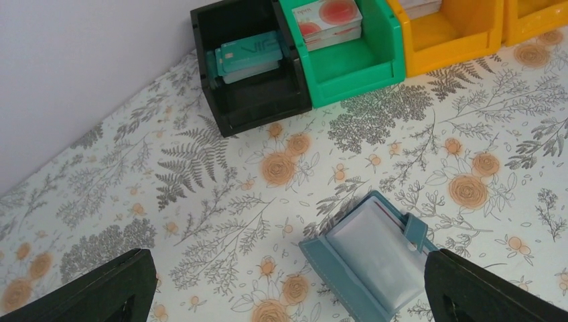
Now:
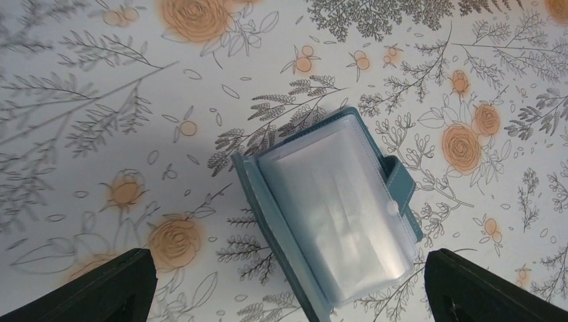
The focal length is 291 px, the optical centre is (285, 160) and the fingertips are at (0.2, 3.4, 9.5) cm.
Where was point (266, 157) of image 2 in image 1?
[329, 234]
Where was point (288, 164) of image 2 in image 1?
[340, 235]
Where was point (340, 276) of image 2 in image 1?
[387, 293]
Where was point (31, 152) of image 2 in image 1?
[228, 257]
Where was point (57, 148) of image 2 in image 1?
[236, 253]
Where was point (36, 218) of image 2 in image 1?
[235, 286]
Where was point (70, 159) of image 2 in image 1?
[242, 257]
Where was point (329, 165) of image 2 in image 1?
[363, 230]
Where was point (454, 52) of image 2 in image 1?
[441, 128]
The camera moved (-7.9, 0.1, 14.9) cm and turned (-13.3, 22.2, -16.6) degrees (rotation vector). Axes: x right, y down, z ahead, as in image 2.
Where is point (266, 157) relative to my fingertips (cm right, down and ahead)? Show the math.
Match in image 1: (329, 234)
Lens distortion: small
With the camera's turn undone = (329, 234) rotated by (13.3, -22.2, 16.6) degrees = (203, 159)
Disparity in x = 203 - 266 = -63 px
Pixels from centre = 203 - 285 = -82 px
Depth = (focal length * move right - pixels from centre * move ahead) / disparity = (291 * (-7.9) - (-82) * 14.9) / (-63) = (-2298.9 - (-1221.8)) / (-63) = -1077.1 / (-63) = 17.1 cm
Right of the camera = (x - centre x) * depth / focal length = (266 - 285) * 17.1 / 291 = -1.1 cm
Down from the camera = (y - centre y) * depth / focal length = (157 - 160) * 17.1 / 291 = -0.2 cm
Offset = (right, down, depth) - fingertips = (-1.1, -0.2, 17.1) - (0.2, 3.4, 9.5) = (-1.3, -3.6, 7.6) cm
Between the fingers? no
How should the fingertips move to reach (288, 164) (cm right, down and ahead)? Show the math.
Match in image 1: (340, 235)
Lens distortion: small
With the camera's turn undone = (340, 235) rotated by (13.3, -22.2, 16.6) degrees = (213, 162)
Disparity in x = 213 - 288 = -75 px
Pixels from centre = 213 - 285 = -72 px
Depth = (focal length * move right - pixels from centre * move ahead) / disparity = (291 * (-7.9) - (-72) * 14.9) / (-75) = (-2298.9 - (-1072.8)) / (-75) = -1226.1 / (-75) = 16.3 cm
Right of the camera = (x - centre x) * depth / focal length = (288 - 285) * 16.3 / 291 = 0.2 cm
Down from the camera = (y - centre y) * depth / focal length = (164 - 160) * 16.3 / 291 = 0.2 cm
Offset = (right, down, depth) - fingertips = (0.2, 0.2, 16.3) - (0.2, 3.4, 9.5) = (0.0, -3.2, 6.8) cm
Between the fingers? no
